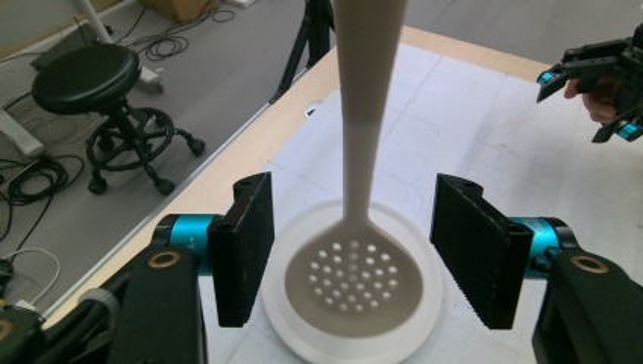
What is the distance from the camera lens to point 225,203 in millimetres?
464

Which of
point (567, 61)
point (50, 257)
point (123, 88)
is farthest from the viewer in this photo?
point (50, 257)

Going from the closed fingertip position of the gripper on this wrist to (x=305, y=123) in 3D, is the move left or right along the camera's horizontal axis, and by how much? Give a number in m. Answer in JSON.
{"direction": "left", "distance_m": 0.037}

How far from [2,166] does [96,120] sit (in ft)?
1.302

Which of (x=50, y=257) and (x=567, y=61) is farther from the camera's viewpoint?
(x=50, y=257)

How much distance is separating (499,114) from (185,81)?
1.536 m

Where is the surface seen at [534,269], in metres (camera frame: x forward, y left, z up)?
(0.076, -0.050, -0.020)

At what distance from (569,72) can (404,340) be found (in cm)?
35.8

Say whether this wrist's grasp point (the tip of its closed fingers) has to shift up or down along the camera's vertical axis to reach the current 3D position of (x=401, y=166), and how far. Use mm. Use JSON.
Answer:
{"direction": "up", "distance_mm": 31}

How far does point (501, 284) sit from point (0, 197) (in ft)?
5.859

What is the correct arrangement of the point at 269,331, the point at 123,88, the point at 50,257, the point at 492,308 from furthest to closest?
1. the point at 50,257
2. the point at 123,88
3. the point at 269,331
4. the point at 492,308

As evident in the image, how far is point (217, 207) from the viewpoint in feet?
1.519

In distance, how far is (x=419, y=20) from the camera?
177.1 cm

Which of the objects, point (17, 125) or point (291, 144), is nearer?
point (291, 144)

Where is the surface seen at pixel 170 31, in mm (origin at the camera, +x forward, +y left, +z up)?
(1945, 899, 898)

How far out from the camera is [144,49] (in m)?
1.839

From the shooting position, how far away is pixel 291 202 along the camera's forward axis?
0.458 m

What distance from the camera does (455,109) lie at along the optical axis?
1.833 feet

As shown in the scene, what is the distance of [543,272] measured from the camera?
0.076 meters

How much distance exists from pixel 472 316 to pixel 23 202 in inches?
63.59

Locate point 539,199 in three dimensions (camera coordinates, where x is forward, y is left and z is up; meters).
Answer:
(0.449, -0.298, -0.024)

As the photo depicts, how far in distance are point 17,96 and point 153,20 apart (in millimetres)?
844

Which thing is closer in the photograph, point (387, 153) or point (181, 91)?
point (387, 153)

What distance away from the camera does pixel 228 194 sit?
0.474 meters

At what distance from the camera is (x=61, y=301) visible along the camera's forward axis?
104.2 centimetres

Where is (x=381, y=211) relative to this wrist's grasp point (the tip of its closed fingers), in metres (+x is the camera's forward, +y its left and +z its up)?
(0.320, -0.069, -0.031)

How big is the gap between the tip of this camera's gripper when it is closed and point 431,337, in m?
0.306
